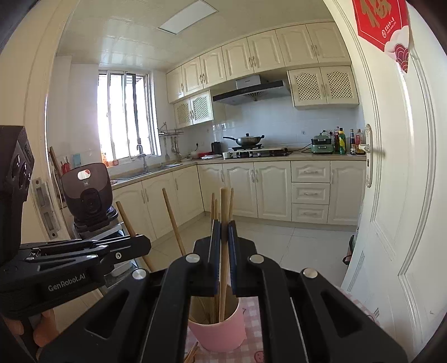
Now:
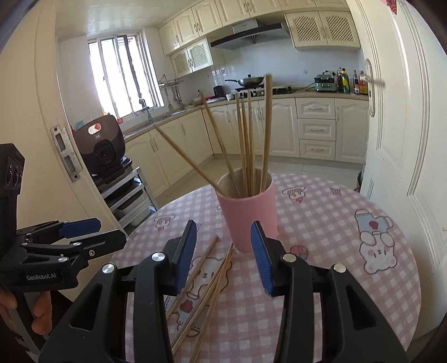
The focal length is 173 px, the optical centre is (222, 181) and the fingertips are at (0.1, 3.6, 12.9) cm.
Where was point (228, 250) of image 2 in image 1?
[192, 347]
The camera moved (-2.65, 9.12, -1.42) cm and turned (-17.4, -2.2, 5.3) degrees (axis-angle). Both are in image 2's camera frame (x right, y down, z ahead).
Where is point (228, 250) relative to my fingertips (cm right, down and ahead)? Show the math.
Match in image 1: (192, 347)
Lens distortion: too large to triangulate
Depth by eye ≈ 26.1 cm
Right of the camera ≈ 1.0 cm
Down from the camera ≈ 11.1 cm
Offset = (right, down, depth) - fingertips = (1.0, 11.1, 26.1) - (0.1, 3.6, 12.9) = (0.9, 7.5, 13.2) cm
Between the fingers? no
